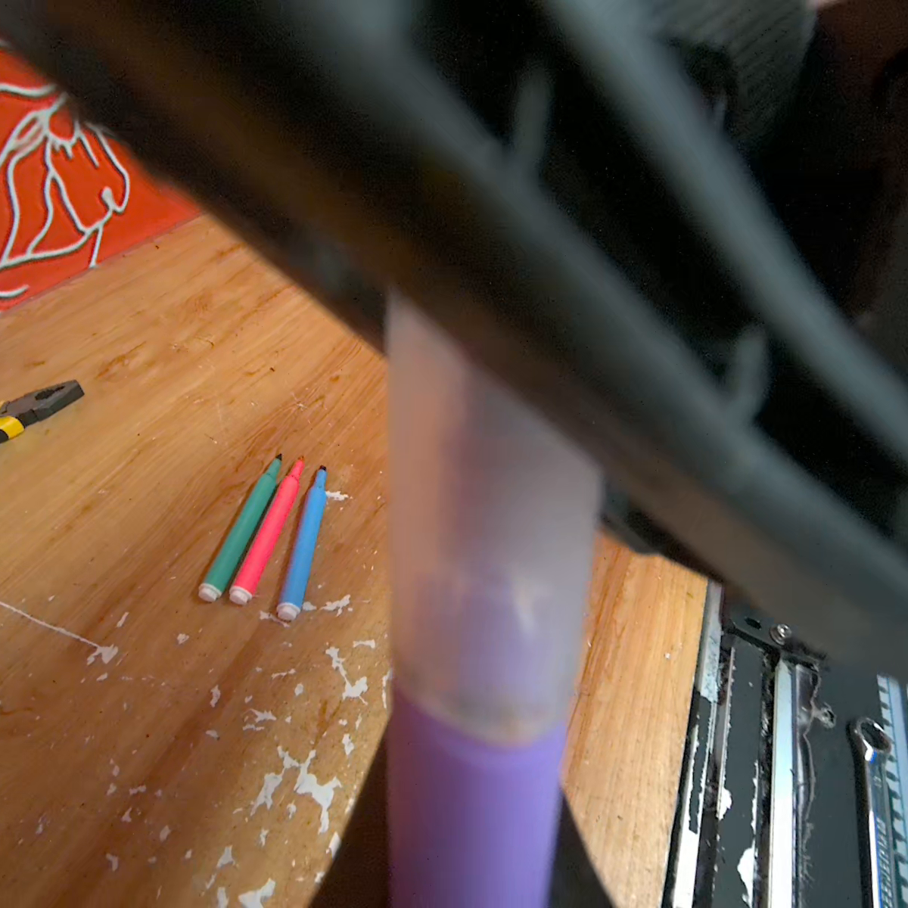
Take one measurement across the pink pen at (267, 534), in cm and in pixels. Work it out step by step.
True span ≈ 12.0 cm
Opposite edges: (237, 604), (300, 458)
Apparent span = √((300 − 237)² + (604 − 458)²) = 159 px
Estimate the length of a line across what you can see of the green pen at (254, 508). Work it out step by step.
True span ≈ 11.8 cm
Opposite edges: (206, 600), (281, 459)
Apparent span = √((281 − 206)² + (600 − 459)²) = 160 px
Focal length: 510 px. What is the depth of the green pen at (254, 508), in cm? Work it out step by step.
Depth = focal length × true span ÷ apparent span = 510 × 11.8 ÷ 160 = 37.6 cm
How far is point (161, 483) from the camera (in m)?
0.409
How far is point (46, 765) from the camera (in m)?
0.282
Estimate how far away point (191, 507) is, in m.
0.398
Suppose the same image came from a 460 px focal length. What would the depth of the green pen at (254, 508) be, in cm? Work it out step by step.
Depth = focal length × true span ÷ apparent span = 460 × 11.8 ÷ 160 = 33.9 cm
